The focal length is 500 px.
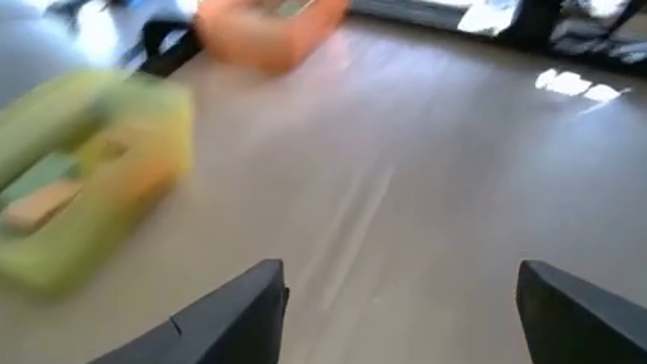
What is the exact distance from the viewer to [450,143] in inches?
18.73

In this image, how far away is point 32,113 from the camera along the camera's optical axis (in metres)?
0.420

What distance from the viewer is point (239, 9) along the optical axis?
21.93 inches

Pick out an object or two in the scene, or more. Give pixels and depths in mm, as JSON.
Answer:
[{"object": "yellow bin", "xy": [51, 196], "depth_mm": 389}]

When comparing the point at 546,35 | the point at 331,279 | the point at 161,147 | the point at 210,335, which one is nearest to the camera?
the point at 210,335

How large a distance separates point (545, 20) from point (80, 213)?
0.526 meters

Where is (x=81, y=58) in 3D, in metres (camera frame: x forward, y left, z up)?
(2.281, 1.083, 0.551)

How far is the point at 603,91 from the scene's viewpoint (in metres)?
0.542

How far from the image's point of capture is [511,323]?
1.084 feet

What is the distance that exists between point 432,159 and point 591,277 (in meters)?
0.168

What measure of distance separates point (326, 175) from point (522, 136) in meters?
0.202

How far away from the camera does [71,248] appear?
1.107 ft

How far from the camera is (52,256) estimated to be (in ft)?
1.063

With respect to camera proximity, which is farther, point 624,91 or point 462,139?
point 624,91

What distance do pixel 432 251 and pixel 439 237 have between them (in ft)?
0.054

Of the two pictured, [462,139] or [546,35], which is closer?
[462,139]

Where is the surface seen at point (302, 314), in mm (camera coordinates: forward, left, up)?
(338, 14, -91)

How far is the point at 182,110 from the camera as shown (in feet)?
1.341
